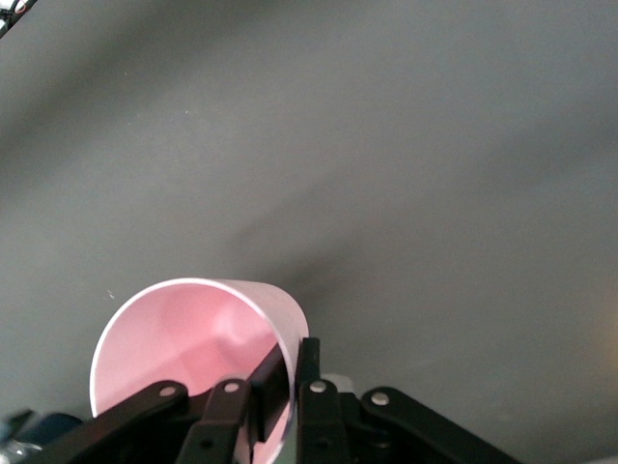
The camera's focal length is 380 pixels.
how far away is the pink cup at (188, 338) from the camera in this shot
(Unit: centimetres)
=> 22.6 centimetres
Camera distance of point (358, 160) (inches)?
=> 22.4 inches
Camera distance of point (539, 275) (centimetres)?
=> 59.9 centimetres
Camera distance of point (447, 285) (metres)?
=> 0.624 metres
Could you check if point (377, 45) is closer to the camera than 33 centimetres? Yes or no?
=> No
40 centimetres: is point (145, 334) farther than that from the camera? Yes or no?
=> No
